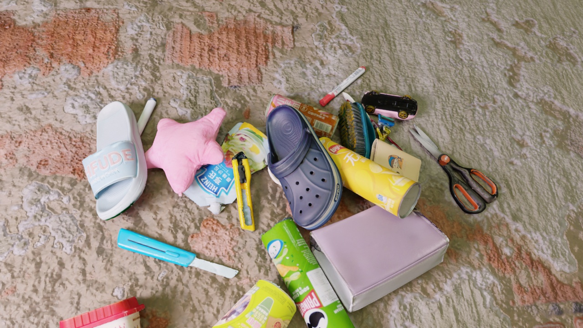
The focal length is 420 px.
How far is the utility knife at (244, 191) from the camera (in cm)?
78.5
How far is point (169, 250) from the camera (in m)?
0.735
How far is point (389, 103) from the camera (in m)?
0.898
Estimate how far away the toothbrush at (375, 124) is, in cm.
90.4
